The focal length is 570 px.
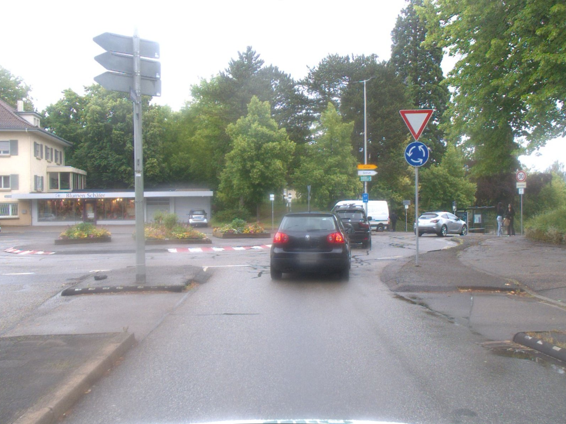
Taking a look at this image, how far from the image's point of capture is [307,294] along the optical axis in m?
10.3

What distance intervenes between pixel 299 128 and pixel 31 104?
3537 centimetres

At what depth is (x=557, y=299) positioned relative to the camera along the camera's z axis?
32.8ft

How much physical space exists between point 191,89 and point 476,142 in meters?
53.9

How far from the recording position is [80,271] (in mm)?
14934

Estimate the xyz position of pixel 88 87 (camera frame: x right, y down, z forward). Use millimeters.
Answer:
(-25219, -15497, 74001)

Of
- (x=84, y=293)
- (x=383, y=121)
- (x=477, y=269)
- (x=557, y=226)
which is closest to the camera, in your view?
(x=84, y=293)

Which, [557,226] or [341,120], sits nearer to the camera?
[557,226]

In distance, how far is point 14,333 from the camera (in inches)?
288

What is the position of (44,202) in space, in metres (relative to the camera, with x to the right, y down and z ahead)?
(-23.31, -0.91, 55.68)

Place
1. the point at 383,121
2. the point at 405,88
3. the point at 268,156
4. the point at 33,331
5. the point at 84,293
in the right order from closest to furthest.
the point at 33,331 < the point at 84,293 < the point at 268,156 < the point at 383,121 < the point at 405,88

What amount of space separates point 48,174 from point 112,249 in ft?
142

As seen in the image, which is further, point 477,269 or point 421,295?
point 477,269

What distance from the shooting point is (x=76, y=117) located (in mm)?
73525

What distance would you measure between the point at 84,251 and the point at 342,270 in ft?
44.9

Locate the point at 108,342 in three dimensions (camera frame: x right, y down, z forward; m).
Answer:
(-1.89, 1.35, 6.19)

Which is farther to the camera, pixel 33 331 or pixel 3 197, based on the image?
pixel 3 197

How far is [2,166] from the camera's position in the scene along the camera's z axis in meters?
54.8

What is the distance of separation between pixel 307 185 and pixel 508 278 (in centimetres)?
4159

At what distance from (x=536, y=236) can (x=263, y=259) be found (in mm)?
12853

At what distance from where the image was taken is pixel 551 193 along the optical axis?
74.1 meters

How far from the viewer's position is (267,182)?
159 feet

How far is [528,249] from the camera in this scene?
1795cm
